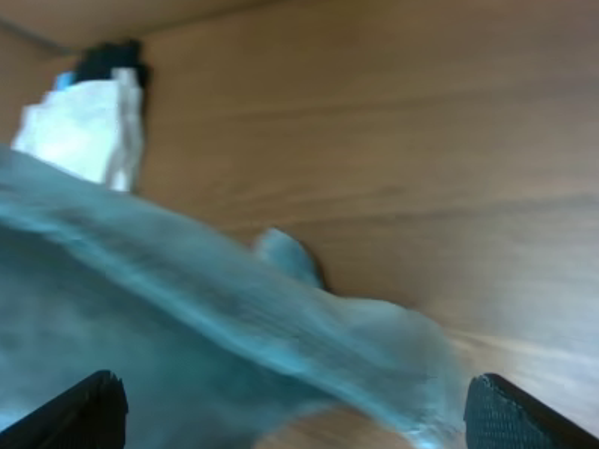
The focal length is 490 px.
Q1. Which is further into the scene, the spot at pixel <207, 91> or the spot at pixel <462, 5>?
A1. the spot at pixel <207, 91>

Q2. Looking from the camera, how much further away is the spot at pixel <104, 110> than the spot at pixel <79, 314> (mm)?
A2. 556 millimeters

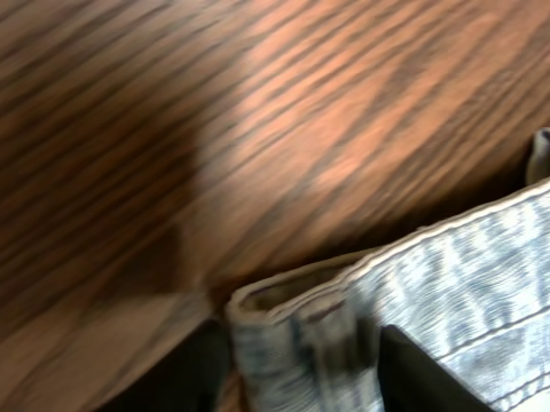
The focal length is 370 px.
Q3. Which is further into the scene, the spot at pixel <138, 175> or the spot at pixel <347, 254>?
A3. the spot at pixel <347, 254>

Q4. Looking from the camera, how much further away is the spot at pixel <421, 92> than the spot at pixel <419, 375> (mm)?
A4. 46 millimeters

